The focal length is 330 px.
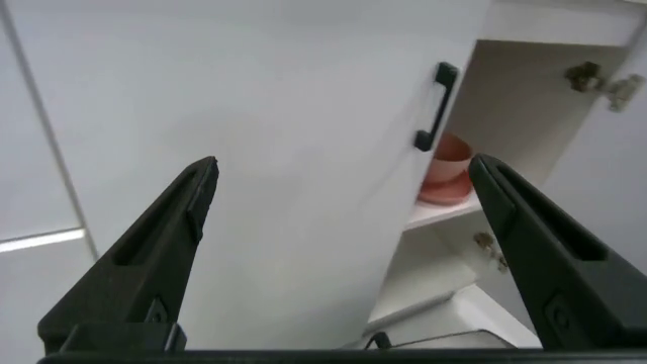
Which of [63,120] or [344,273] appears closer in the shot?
[63,120]

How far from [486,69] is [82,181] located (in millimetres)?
753

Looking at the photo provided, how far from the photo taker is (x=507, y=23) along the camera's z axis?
1.169 ft

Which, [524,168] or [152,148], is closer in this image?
[152,148]

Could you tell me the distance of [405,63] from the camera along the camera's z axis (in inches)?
12.77

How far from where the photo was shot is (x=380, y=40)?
297 millimetres

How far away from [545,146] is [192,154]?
65.2 cm

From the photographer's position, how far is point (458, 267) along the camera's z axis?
2.780 ft

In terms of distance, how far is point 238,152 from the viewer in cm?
29.7

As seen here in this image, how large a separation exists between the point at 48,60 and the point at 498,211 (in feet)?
0.86

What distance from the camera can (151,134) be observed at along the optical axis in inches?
10.07

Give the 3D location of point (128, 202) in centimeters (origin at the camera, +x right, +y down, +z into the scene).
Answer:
(-16.4, 1.2, 27.9)

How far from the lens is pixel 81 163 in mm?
246

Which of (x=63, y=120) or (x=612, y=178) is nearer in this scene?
(x=63, y=120)

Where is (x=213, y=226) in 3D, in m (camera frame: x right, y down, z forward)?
(-0.109, 0.039, 0.333)

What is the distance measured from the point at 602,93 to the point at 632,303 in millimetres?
648

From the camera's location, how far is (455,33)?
331 millimetres
